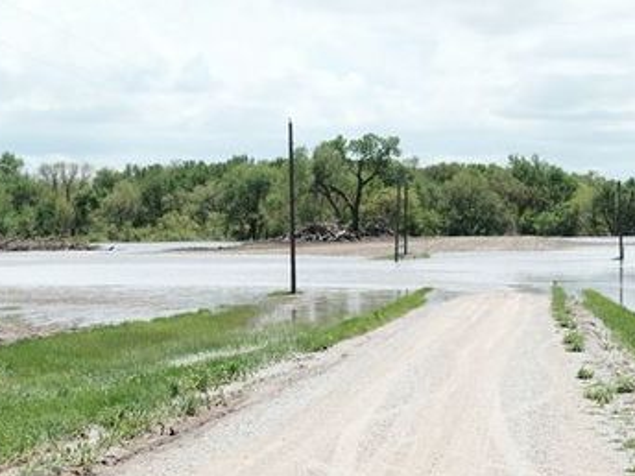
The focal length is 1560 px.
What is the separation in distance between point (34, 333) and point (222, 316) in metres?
8.32

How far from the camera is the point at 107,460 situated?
16500 mm

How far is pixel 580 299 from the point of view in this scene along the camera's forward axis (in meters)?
54.6

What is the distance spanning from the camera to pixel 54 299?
201ft

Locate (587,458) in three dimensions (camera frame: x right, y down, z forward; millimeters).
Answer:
(2704, 2233, 15552)

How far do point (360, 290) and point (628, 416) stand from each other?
4993 cm

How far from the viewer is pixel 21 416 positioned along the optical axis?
20.3m

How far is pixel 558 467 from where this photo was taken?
1487cm

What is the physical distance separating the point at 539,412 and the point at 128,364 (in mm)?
13228

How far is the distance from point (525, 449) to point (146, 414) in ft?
19.3

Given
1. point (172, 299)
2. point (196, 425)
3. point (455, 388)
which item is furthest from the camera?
point (172, 299)

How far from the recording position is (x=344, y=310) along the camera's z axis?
175 ft

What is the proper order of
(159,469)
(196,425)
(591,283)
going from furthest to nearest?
(591,283), (196,425), (159,469)

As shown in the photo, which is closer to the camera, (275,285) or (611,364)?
(611,364)

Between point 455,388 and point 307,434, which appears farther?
point 455,388

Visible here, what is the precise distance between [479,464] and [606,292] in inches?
1914

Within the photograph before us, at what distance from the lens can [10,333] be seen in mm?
41830

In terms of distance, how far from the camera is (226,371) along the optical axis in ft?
88.0

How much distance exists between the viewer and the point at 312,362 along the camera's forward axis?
29475 millimetres

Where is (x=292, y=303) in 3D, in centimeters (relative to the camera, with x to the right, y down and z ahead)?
(-86, 242, 5884)

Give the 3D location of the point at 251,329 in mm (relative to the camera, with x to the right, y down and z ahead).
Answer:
(-1722, 2490, 43550)

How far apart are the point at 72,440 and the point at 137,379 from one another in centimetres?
751

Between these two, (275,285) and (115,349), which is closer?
(115,349)
